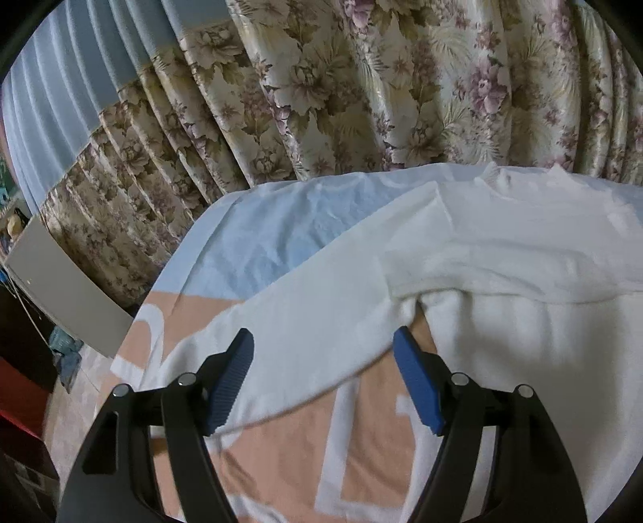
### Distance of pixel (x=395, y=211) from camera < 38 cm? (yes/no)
Yes.

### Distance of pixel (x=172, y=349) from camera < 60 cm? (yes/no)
Yes.

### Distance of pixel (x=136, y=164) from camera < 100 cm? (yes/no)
Yes.

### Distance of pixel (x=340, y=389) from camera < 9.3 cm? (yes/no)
No.

